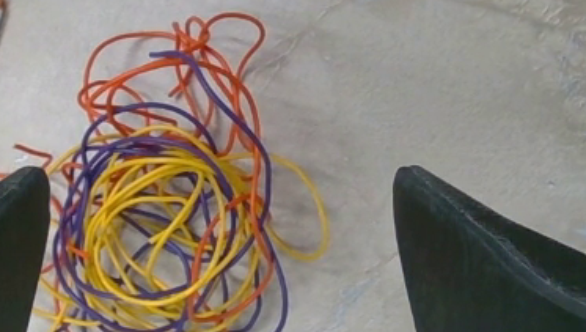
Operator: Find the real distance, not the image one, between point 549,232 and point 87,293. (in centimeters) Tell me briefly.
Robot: Approximately 16.8 centimeters.
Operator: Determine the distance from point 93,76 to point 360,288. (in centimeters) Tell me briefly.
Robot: About 14.3 centimeters apart.
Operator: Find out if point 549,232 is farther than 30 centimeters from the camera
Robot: no
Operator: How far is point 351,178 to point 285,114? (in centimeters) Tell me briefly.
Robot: About 3.7 centimeters.
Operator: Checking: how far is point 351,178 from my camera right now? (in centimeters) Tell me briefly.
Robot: 27.1 centimeters from the camera.
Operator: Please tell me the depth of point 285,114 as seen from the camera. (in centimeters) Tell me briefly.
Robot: 27.7 centimeters, roughly.
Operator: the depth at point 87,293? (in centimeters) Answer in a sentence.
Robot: The camera is 24.1 centimeters from point 87,293.
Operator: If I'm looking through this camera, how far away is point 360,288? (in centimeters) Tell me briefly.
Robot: Roughly 26.7 centimeters.
